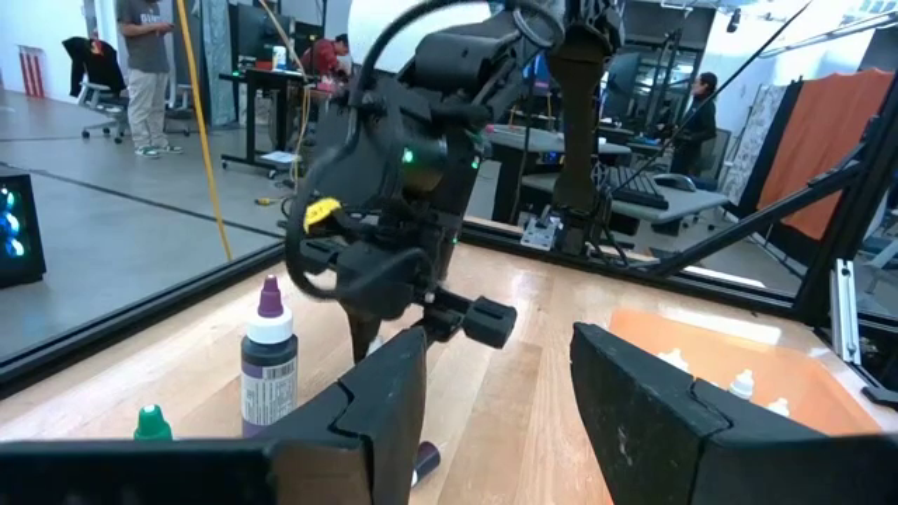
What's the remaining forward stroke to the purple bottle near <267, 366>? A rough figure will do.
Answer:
About 142 mm
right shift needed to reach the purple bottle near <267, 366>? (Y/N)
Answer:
N
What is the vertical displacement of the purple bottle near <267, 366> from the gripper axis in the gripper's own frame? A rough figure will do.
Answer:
Down 103 mm
